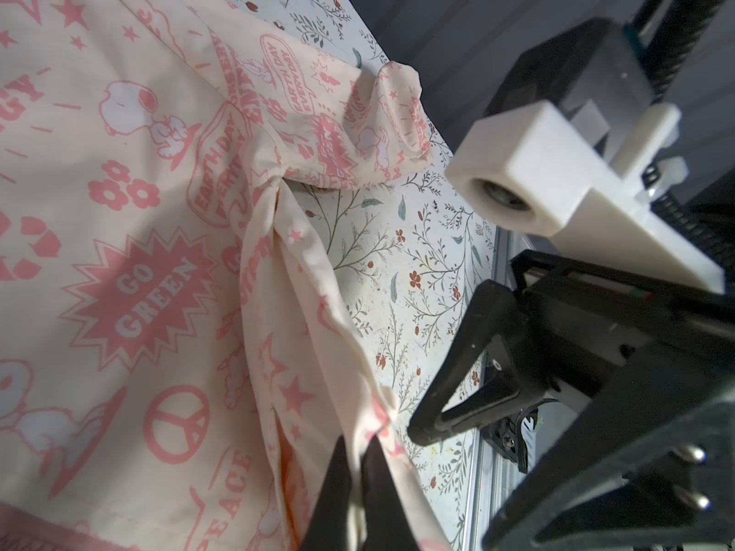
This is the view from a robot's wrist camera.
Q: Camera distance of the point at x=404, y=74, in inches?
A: 13.2 in
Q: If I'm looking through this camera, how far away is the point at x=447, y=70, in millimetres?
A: 468 mm
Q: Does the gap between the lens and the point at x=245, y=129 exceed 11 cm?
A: yes
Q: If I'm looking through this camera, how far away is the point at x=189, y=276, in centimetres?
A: 16.4 cm
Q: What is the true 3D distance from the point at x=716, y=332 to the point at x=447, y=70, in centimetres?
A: 48.0 cm
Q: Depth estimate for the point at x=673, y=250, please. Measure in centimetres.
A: 9.6 cm
